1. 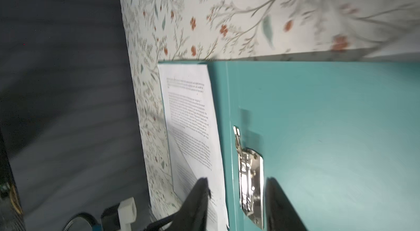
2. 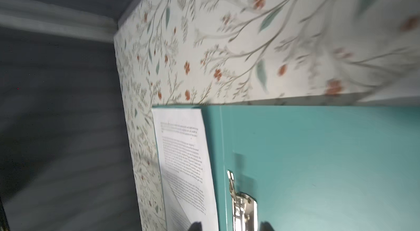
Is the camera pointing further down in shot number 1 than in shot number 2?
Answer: yes
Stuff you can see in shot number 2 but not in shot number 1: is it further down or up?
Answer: up
